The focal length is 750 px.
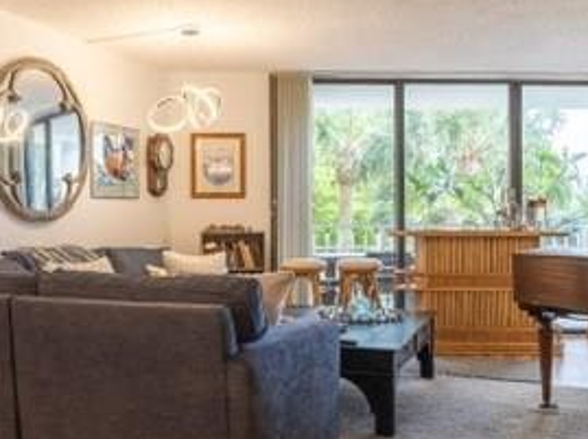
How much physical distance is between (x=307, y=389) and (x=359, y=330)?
130cm

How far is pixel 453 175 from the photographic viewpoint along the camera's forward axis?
24.2 feet

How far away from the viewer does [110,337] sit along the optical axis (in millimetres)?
2538

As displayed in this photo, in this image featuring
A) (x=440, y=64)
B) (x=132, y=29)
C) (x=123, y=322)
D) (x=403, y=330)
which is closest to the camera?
(x=123, y=322)

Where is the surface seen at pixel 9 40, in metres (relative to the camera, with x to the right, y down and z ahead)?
(-1.83, -1.15, 4.62)

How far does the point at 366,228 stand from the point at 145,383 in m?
4.94

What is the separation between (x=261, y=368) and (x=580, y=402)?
8.88 ft

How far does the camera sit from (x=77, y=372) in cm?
261

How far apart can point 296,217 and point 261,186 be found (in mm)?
433

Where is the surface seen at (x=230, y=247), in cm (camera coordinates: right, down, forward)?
(-58, 25, 664)

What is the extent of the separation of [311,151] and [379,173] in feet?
2.39

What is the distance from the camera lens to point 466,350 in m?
5.90

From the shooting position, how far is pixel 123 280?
8.70 ft

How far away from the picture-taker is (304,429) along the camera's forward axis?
2781 mm

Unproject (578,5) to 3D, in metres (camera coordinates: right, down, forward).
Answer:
(1.76, -1.34, 4.92)

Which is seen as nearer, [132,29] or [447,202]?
[132,29]

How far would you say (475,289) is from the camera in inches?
234

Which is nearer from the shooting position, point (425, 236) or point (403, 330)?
point (403, 330)

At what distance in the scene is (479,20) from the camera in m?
5.25

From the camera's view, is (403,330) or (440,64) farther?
(440,64)

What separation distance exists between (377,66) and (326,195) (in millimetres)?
1296

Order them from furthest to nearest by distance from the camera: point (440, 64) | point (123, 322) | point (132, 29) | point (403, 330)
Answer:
point (440, 64) → point (132, 29) → point (403, 330) → point (123, 322)

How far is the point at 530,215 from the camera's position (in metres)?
6.46
